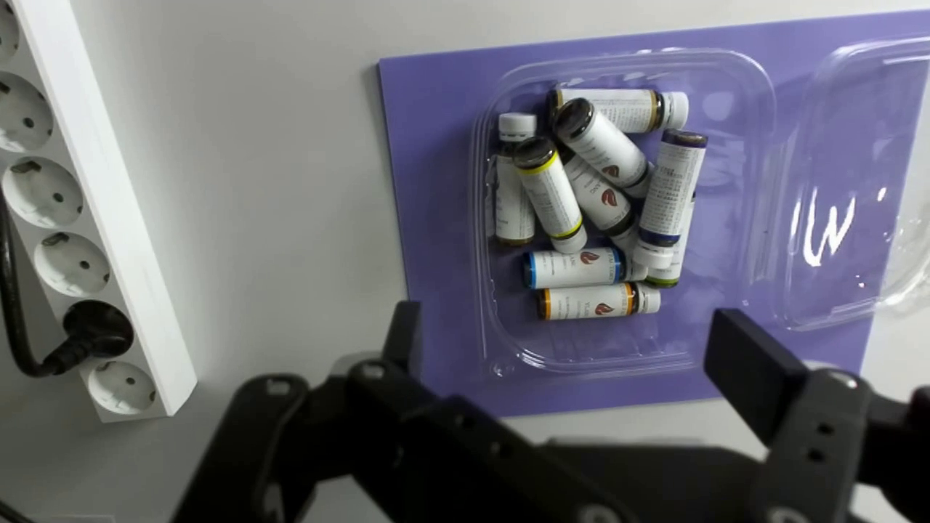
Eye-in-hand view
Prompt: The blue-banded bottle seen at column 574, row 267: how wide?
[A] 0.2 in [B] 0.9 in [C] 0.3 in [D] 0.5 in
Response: B

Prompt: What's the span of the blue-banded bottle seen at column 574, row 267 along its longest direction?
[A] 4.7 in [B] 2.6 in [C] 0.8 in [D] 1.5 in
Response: B

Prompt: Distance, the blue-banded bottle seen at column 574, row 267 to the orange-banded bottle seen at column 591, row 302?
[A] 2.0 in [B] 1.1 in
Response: B

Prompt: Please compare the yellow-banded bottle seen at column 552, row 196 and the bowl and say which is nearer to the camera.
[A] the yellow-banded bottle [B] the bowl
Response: A

